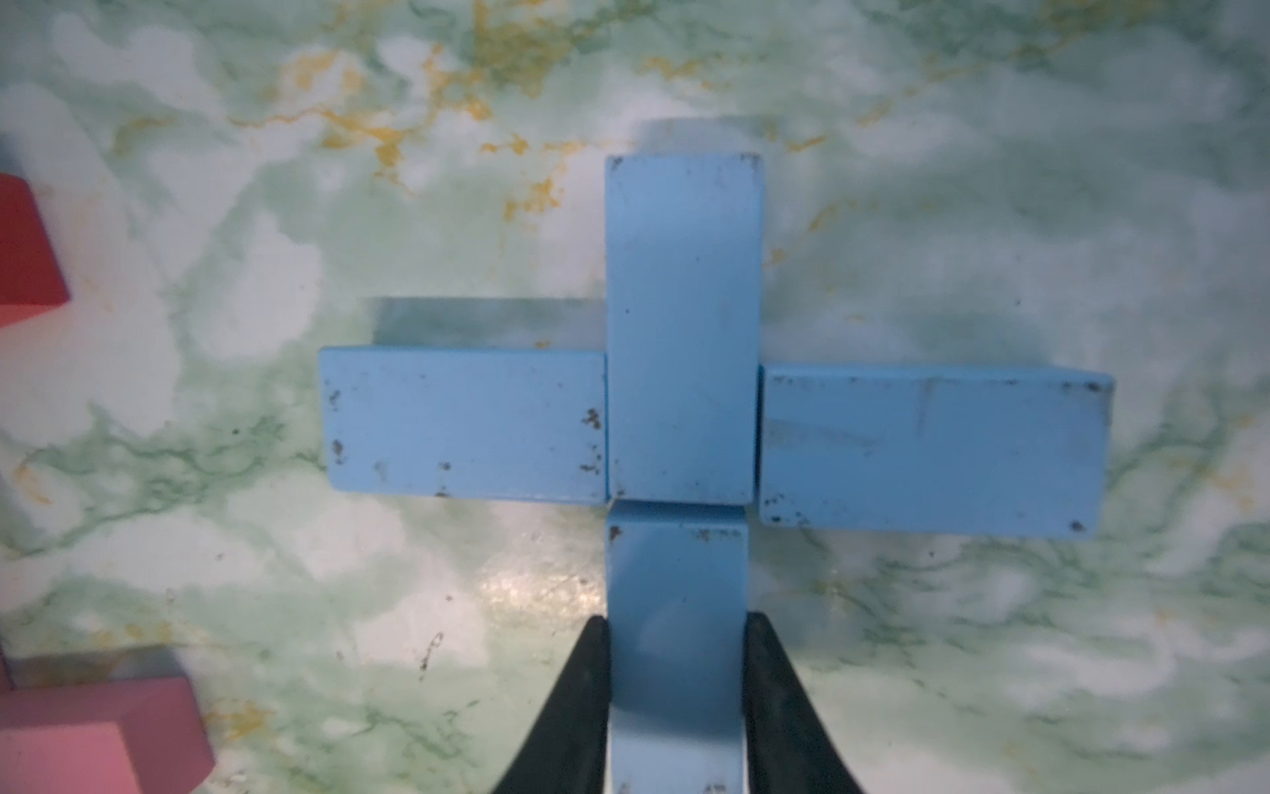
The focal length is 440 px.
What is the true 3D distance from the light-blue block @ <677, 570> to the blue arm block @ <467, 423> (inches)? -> Around 2.0 inches
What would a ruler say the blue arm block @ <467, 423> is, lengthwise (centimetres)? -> Around 6.0 centimetres
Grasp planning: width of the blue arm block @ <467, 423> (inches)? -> Around 1.1 inches
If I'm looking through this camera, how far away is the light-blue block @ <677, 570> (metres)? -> Around 0.086 metres
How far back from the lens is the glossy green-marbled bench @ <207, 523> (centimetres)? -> Around 11.7 centimetres
